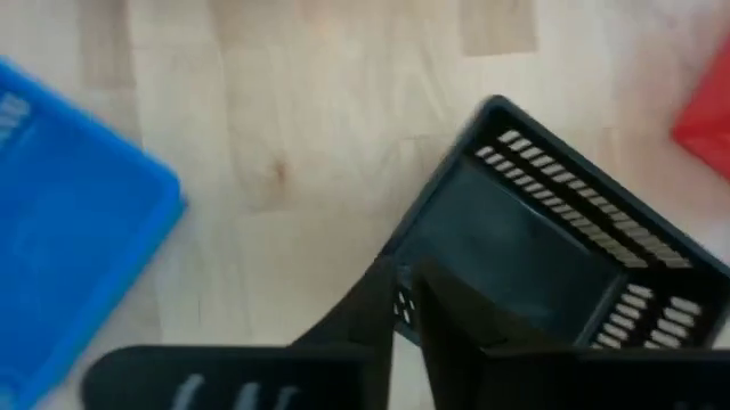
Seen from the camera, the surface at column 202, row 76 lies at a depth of two hundred millimetres.
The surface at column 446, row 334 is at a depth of seventy-three millimetres.
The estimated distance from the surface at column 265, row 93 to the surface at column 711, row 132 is two hundred fifty millimetres.
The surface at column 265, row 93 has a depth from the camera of two hundred three millimetres.
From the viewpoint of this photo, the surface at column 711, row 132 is two hundred five millimetres away.
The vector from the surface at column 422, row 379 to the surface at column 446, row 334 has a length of one hundred fifty-seven millimetres.
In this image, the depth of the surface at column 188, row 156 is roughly one hundred ninety-nine millimetres.
